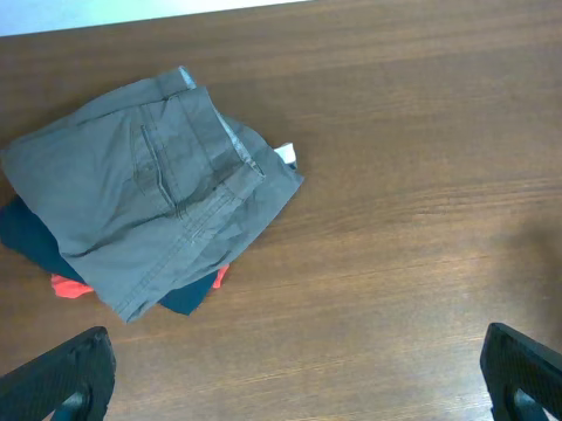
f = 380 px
Nearer to camera: the spot at pixel column 62, row 390, or the spot at pixel column 434, row 19? Tell me briefly.
The spot at pixel column 62, row 390.
Compute the depth of the spot at pixel column 406, row 117 in camera coordinates. Tell me briefly.
Approximately 58.1 cm.
What is the distance between the camera and the spot at pixel column 187, row 85? Tell me briefly.
50.4 cm or so.
